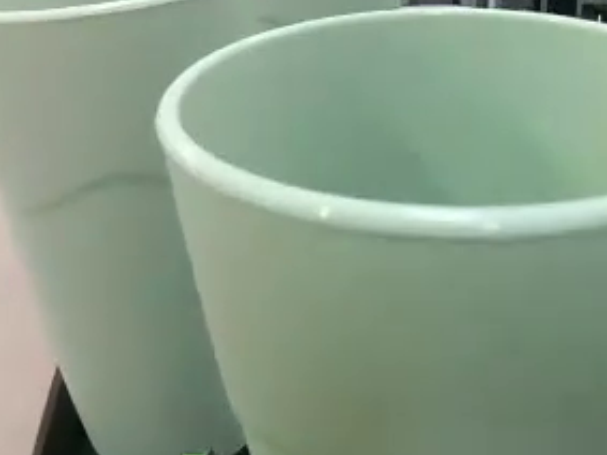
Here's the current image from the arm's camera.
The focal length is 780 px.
Straight-line distance, the surface at (84, 196) to the surface at (483, 350)?
Answer: 0.14 metres
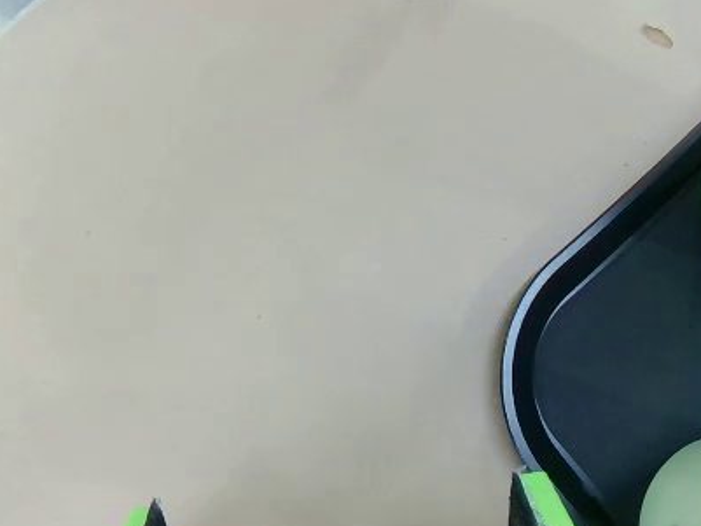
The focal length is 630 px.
Straight-line distance, the surface at (226, 63) to the surface at (177, 408)?
Answer: 0.16 metres
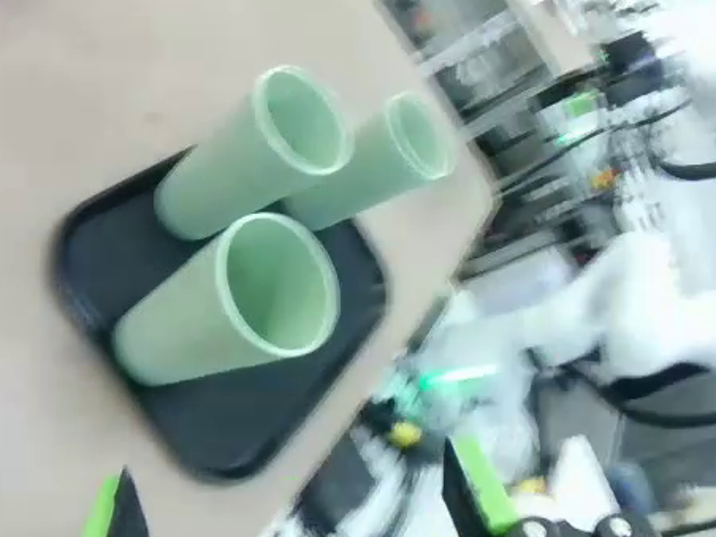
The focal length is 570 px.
Straight-line distance, the surface at (60, 311) to the surface at (257, 257)?
Answer: 0.15 metres
